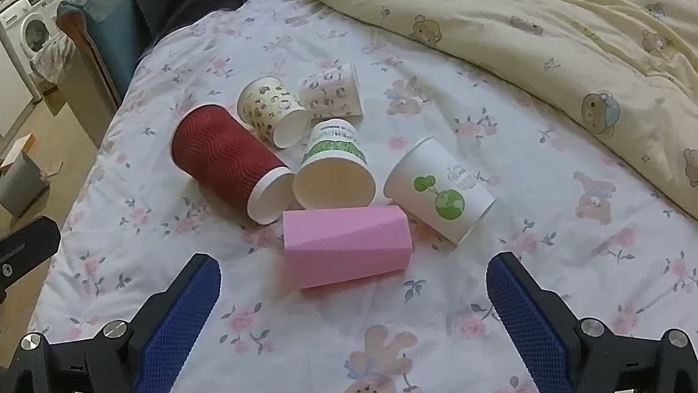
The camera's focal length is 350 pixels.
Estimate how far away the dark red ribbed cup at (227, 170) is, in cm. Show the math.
Real size: about 6.8 cm
Edges: (210, 190), (257, 139)
Size in the image = sqrt((257 - 210)^2 + (190 - 139)^2) = 69 px
Depth = focal length * real size / size in the image = 350 * 6.8 / 69 = 34.5 cm
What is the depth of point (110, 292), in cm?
27.1
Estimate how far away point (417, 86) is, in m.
0.456
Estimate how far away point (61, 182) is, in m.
1.102
